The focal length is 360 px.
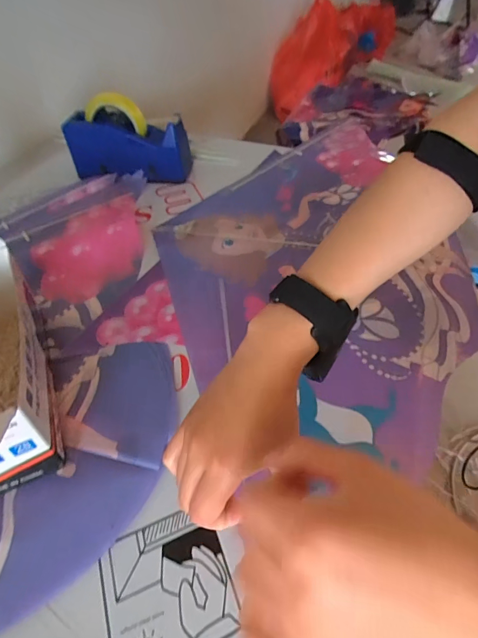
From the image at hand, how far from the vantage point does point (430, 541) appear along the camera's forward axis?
0.152 metres

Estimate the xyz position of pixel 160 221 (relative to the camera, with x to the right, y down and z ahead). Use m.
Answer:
(-0.127, -0.158, 0.589)

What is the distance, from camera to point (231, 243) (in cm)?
53.2

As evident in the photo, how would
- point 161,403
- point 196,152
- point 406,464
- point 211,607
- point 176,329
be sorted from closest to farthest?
point 211,607
point 406,464
point 161,403
point 176,329
point 196,152

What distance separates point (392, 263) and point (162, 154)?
505 millimetres

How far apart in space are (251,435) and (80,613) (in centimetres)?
18.9

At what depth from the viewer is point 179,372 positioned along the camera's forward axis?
1.300 ft

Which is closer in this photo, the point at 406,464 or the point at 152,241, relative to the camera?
the point at 406,464

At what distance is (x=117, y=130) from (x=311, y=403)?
552mm

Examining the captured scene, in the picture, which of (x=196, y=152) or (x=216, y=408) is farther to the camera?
(x=196, y=152)

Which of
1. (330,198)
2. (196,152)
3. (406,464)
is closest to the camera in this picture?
(406,464)

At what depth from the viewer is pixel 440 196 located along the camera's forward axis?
25.5 cm

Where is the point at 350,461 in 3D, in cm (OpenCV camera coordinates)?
(5.8, 7.4, 18.9)

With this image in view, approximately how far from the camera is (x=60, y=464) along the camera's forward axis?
0.326 meters

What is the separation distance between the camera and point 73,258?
1.676 feet

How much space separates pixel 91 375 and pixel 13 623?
208 mm

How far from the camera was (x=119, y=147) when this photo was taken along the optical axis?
2.078 feet

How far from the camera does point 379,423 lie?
1.136 feet

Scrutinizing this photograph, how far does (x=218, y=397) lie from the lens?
25.6 cm

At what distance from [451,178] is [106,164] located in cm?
59.7

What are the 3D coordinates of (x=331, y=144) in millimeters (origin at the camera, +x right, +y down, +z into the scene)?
(187, -354, 736)

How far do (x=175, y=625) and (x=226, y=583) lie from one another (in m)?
0.043

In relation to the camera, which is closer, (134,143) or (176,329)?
(176,329)
